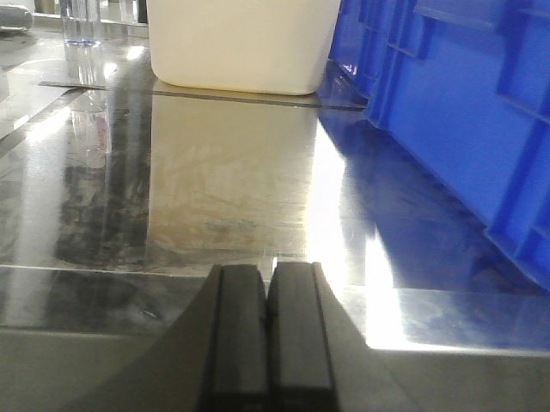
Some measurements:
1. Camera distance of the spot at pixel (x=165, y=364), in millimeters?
71
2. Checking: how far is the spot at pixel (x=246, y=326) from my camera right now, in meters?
0.082
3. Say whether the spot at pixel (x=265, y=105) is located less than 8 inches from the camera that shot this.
No.
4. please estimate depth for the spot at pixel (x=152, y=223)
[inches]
10.3
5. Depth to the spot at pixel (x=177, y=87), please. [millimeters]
533
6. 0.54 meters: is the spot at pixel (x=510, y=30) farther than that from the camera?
No.
